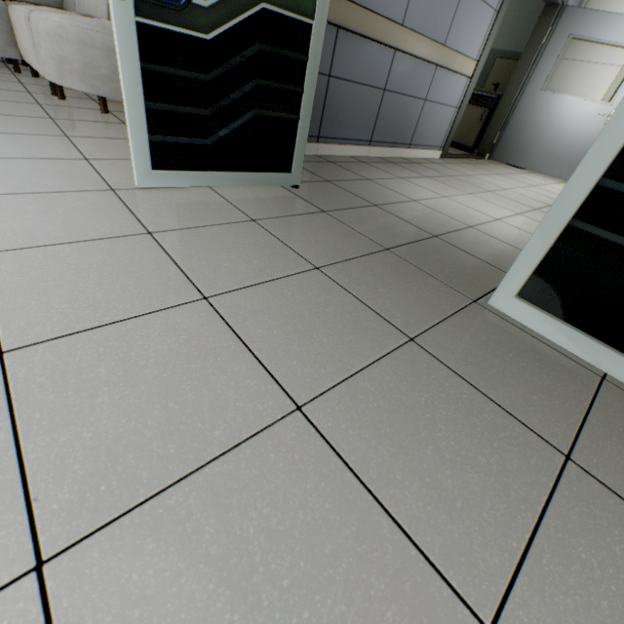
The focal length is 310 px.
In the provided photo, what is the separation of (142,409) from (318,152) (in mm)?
3107

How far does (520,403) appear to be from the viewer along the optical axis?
0.93 metres

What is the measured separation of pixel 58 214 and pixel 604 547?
1964mm

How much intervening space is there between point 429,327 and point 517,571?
71 centimetres

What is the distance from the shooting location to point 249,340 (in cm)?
91

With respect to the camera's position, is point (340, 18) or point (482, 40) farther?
point (482, 40)

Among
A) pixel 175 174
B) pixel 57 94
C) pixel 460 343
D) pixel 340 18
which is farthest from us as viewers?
pixel 57 94

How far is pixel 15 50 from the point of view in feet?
11.1

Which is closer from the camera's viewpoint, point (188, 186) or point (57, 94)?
point (188, 186)

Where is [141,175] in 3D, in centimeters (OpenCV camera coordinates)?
(-87, -70, 159)

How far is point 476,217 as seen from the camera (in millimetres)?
2453

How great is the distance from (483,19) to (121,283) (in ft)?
16.3

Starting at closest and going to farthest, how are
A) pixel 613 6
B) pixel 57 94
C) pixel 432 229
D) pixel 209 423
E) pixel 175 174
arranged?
pixel 209 423
pixel 175 174
pixel 432 229
pixel 57 94
pixel 613 6

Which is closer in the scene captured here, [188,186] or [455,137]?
[188,186]

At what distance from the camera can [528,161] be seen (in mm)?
5391

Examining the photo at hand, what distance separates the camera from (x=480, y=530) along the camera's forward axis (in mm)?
622

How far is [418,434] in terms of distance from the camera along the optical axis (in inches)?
30.4

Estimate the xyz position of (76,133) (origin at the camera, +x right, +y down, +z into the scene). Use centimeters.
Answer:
(-164, -125, 218)

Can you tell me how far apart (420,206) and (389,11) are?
193 centimetres

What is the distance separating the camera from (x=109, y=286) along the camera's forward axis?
38.7 inches

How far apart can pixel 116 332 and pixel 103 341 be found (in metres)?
0.04

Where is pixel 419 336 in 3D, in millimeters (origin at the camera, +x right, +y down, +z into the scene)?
(376, 87, 1089)

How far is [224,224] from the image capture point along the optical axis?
4.89ft
